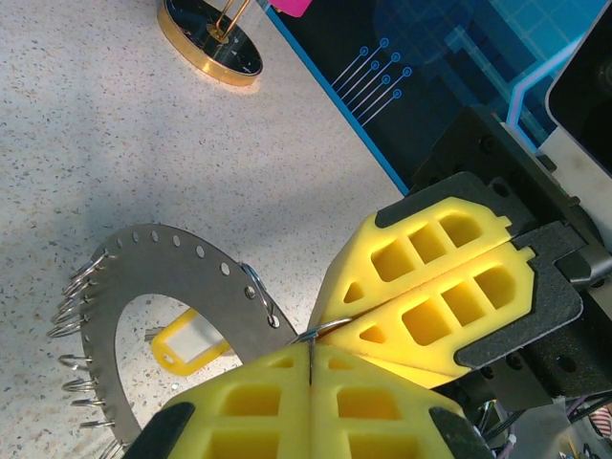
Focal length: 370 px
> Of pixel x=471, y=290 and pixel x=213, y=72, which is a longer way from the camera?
pixel x=213, y=72
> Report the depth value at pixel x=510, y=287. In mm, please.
103
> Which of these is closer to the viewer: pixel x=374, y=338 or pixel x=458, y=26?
pixel x=374, y=338
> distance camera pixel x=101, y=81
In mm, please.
358
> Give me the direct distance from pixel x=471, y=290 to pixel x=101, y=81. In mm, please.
388
